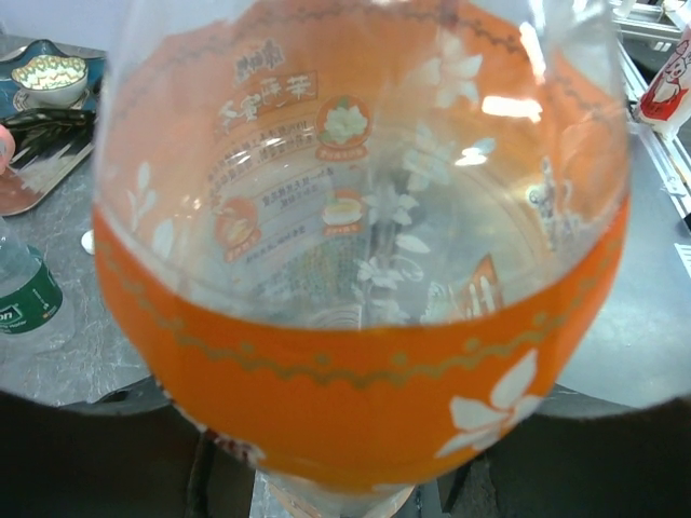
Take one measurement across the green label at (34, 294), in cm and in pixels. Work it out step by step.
Real span ≈ 6.4 cm
Edge pixels: (11, 334), (48, 271)
Span in pixels = √((48 − 11)² + (334 − 271)²) = 73 px
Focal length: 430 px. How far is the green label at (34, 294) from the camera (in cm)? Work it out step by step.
Depth = focal length × real span ÷ span in pixels = 430 × 6.4 ÷ 73 = 37.7 cm
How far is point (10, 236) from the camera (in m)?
0.331
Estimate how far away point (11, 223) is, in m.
0.510
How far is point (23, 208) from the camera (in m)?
0.519
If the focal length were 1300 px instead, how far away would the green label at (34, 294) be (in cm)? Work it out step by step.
Depth = focal length × real span ÷ span in pixels = 1300 × 6.4 ÷ 73 = 114.0 cm
